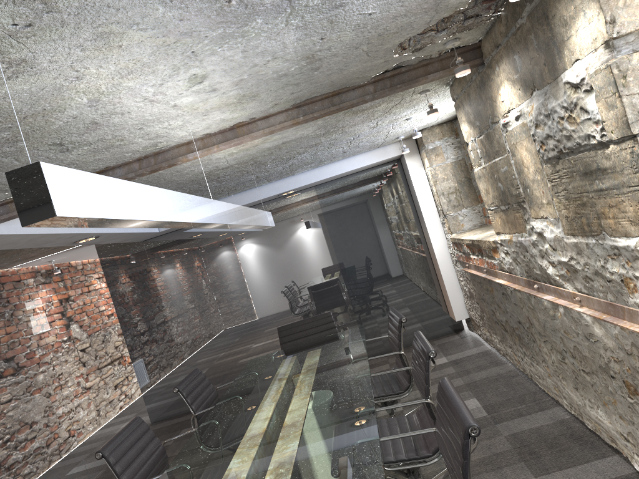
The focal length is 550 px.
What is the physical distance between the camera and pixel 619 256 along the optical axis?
204 centimetres

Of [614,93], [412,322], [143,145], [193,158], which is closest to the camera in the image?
[614,93]

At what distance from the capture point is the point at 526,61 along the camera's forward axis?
91.6 inches

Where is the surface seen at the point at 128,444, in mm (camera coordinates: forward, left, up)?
(2626, 905, -973)

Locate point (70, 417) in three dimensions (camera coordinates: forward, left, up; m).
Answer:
(4.85, 2.18, -1.56)

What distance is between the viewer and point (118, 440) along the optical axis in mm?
2585

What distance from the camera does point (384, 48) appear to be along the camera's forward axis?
246cm

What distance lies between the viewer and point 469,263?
473cm

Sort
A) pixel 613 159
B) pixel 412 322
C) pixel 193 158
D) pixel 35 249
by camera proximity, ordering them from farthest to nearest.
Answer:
pixel 412 322 > pixel 35 249 > pixel 193 158 > pixel 613 159

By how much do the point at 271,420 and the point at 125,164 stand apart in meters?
1.58

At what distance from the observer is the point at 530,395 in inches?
146

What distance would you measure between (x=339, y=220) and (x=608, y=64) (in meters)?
4.50

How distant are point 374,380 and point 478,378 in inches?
46.5

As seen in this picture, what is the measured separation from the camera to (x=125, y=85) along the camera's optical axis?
1.94 meters

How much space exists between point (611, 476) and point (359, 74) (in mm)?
2220

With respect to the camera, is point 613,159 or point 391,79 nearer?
point 613,159

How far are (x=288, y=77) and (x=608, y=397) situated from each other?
2.09m

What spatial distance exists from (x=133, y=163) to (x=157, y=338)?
371 centimetres

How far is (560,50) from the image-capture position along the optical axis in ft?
6.59

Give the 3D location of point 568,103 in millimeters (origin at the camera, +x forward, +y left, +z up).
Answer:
(2040, -919, 500)

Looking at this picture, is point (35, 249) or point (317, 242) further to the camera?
point (317, 242)

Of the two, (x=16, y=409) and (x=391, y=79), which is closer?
(x=391, y=79)

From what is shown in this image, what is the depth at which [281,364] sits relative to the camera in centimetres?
370
